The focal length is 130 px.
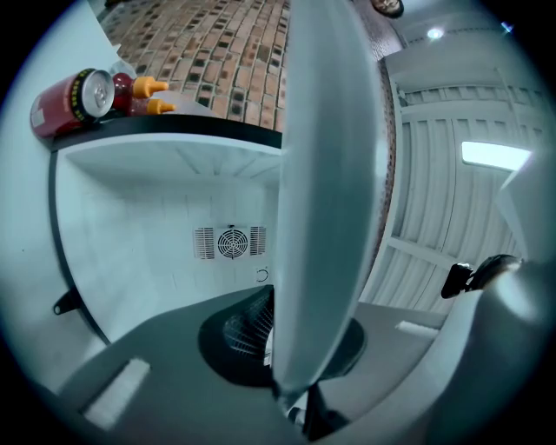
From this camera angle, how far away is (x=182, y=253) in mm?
286

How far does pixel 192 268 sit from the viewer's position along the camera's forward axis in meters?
0.304

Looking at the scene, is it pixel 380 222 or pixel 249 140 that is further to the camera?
pixel 380 222

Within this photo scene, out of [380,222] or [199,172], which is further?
[380,222]

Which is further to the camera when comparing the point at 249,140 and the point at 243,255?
the point at 243,255

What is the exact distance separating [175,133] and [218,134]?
1.69 inches

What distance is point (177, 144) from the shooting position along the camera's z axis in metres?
0.107

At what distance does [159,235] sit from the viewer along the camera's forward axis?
25.1 centimetres

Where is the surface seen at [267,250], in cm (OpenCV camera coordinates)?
(-3.2, 9.3, 39.2)

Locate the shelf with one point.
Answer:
(328,192)

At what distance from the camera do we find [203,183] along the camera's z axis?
275 mm

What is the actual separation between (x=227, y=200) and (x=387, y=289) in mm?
2166

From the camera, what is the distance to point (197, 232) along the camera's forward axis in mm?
294

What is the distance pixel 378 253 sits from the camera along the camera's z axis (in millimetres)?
1174

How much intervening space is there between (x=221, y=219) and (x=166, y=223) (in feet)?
0.443

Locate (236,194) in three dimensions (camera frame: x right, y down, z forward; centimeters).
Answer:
(-10.2, -6.6, 31.5)

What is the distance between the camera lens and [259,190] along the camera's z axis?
340 millimetres

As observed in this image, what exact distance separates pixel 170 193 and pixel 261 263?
314 mm

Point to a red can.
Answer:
(73, 96)
